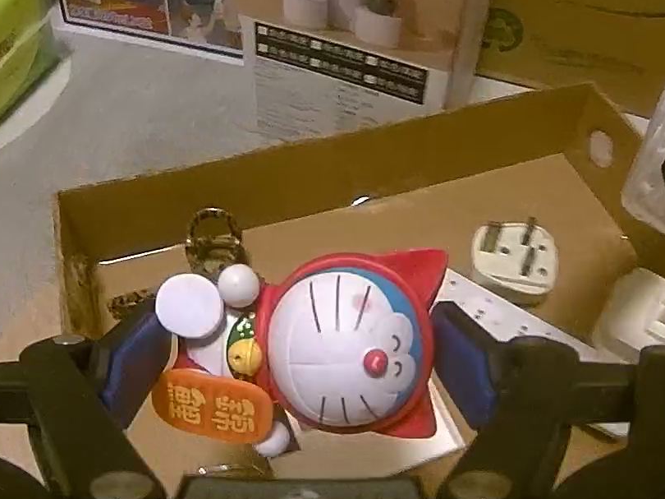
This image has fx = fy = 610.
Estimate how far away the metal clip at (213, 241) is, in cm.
33.0
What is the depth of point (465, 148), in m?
0.37
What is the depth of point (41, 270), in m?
0.34
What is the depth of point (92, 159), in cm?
40.2
